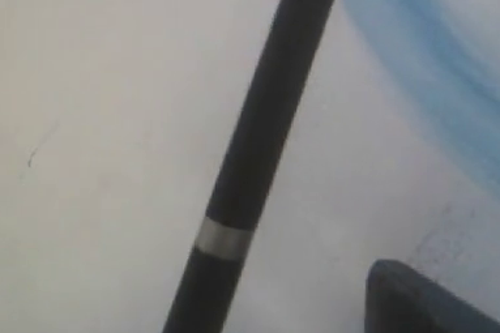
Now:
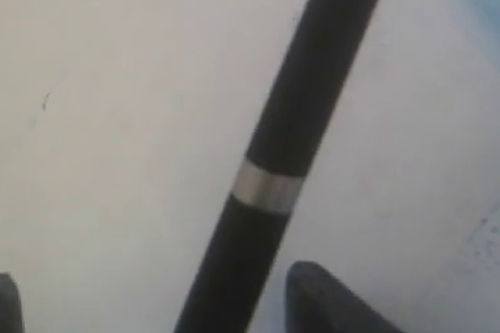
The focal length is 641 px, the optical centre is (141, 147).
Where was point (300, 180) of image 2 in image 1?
[251, 231]
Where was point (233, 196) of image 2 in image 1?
[196, 247]
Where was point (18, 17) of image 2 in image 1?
[4, 81]
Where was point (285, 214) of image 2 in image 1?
[239, 261]
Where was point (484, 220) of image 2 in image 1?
[410, 259]
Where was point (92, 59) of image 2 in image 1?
[72, 120]
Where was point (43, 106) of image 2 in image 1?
[28, 163]
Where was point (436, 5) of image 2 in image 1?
[365, 76]
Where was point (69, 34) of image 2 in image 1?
[51, 97]
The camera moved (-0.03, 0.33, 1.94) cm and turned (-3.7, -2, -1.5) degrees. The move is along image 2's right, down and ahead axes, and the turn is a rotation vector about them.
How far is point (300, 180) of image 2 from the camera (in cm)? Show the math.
Match in image 1: (251, 231)
Lens distortion: small
Corrected for the turn = (251, 231) rotated by (3.7, 2, 1.5) degrees = (272, 193)
Shift in x = 272 - 300 = -28 px
Pixels from centre = 272 - 141 = 131 px
Depth = (focal length × move right - pixels from centre × move ahead) / shift = (641 × (-0.03) - 131 × 1.94) / (-28) = (-19.23 - 254.14) / (-28) = -273.37 / (-28) = 9.8 cm
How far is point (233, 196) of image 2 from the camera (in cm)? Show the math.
Match in image 1: (196, 247)
Lens distortion: small
Corrected for the turn = (196, 247) rotated by (3.7, 2, 1.5) degrees = (216, 207)
Shift in x = 216 - 233 = -17 px
Pixels from centre = 216 - 141 = 75 px
Depth = (focal length × move right - pixels from centre × move ahead) / shift = (641 × (-0.03) - 75 × 1.94) / (-17) = (-19.23 - 145.5) / (-17) = -164.73 / (-17) = 9.7 cm
